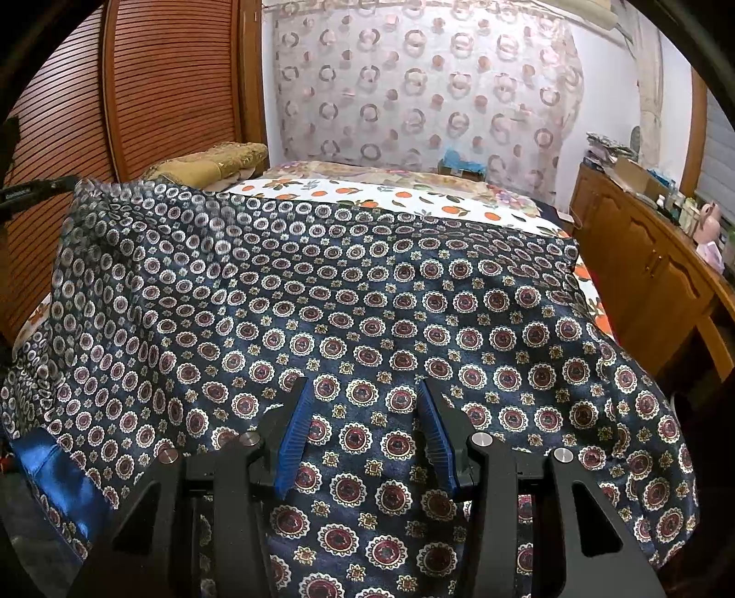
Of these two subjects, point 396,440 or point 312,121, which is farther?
point 312,121

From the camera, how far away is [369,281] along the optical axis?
0.632 ft

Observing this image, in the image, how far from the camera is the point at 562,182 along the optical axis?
1490 mm

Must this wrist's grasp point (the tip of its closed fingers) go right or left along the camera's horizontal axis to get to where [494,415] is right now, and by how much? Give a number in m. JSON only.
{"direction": "right", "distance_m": 0.063}

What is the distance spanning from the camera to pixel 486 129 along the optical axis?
1461 millimetres

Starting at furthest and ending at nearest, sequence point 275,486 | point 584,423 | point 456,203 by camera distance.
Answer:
point 456,203 > point 584,423 > point 275,486

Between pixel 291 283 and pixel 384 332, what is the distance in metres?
0.08

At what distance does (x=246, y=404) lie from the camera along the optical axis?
127mm

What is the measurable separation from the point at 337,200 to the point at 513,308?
24.5 centimetres

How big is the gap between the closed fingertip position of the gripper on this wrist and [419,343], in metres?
0.05

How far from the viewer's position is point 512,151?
4.868 ft

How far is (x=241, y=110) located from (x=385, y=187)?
1.16 m

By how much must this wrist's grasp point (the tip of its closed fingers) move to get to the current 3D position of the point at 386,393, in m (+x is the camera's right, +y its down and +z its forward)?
(0.009, 0.003, 0.008)

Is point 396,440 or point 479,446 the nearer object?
point 479,446

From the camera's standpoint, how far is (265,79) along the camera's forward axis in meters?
1.49

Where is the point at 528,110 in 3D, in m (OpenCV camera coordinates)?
(1.035, -1.302, 1.256)

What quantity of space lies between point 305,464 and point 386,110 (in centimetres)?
204.1

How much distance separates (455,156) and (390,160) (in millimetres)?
457

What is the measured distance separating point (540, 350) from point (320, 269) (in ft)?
0.51

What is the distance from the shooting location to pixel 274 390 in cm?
13.6

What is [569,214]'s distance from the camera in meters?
1.59

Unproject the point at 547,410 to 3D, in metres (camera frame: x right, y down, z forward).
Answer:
(0.096, 0.051, 0.123)

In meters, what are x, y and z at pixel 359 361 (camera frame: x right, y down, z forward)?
(-0.004, 0.025, 0.151)

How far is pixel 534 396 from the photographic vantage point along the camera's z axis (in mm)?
131

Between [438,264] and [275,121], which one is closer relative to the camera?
[438,264]

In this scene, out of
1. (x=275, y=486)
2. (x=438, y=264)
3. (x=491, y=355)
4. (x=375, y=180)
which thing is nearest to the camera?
(x=275, y=486)

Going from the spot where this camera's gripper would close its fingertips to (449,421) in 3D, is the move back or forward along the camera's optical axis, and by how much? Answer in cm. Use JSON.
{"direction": "back", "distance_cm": 4.1}
